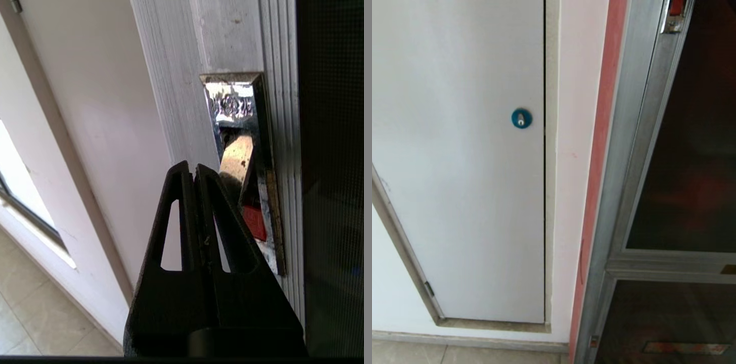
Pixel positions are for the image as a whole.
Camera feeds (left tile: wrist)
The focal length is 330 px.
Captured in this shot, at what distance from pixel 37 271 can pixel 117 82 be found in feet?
6.631

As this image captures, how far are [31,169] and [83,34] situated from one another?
66.8 centimetres

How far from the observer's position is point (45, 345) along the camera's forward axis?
1695 millimetres

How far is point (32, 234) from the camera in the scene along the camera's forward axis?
1.738 meters

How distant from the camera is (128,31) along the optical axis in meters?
0.447

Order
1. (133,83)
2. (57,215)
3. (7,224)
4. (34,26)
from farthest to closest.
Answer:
(7,224) → (57,215) → (34,26) → (133,83)

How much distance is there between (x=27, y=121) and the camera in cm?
85.6

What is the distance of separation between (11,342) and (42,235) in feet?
2.162

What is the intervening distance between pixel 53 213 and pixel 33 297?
3.680ft

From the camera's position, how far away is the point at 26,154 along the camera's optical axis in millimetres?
1021

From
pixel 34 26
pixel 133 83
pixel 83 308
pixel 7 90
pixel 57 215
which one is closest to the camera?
pixel 133 83

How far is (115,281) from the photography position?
1033 millimetres

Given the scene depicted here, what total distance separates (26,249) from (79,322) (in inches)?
29.84

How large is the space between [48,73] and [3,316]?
5.852 ft

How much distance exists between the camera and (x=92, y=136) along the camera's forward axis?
27.59 inches

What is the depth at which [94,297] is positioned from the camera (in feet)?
4.626

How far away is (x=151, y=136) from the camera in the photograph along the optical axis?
543mm

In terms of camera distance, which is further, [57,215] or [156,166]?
[57,215]

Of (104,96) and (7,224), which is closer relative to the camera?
(104,96)

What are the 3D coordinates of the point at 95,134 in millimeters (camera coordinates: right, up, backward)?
(-181, 101, -680)

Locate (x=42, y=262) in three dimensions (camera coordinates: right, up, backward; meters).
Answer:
(-0.880, -0.507, -2.025)

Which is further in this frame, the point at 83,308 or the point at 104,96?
the point at 83,308

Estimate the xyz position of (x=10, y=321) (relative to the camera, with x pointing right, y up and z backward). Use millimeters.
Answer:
(-1011, -822, -1872)
